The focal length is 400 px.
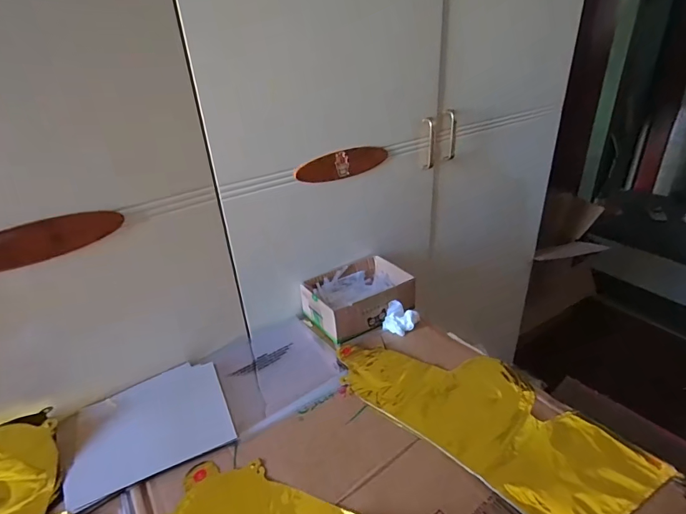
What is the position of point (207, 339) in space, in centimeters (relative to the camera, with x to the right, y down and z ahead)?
(-23.3, 14.2, 68.7)

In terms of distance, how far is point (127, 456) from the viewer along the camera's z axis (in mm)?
520

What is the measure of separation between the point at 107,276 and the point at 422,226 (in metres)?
0.601

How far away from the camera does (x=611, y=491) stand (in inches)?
18.06

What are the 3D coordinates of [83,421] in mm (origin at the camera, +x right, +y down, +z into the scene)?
(-372, 237, 576)

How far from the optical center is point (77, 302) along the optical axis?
1.922 feet

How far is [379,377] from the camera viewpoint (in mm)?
625

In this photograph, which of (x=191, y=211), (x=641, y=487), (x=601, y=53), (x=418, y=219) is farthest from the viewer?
(x=601, y=53)

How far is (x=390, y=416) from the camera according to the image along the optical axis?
1.815 ft

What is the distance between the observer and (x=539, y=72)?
3.764 ft

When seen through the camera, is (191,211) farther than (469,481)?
Yes

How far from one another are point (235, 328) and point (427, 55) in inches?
23.93

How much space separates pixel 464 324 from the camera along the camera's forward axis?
141.0 cm

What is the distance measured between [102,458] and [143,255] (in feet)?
0.926

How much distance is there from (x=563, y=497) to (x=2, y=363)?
74.8 centimetres

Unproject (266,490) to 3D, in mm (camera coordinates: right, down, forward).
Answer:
(-90, 276, 473)

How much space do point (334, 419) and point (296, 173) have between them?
393 mm

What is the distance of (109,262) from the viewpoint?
596 millimetres

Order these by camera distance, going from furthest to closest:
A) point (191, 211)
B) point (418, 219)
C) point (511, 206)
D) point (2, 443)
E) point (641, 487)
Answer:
point (511, 206)
point (418, 219)
point (191, 211)
point (2, 443)
point (641, 487)

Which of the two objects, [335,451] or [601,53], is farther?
[601,53]

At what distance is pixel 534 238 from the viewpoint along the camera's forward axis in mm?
1282

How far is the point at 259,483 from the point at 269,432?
0.072 metres

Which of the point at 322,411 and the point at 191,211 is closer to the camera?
the point at 322,411
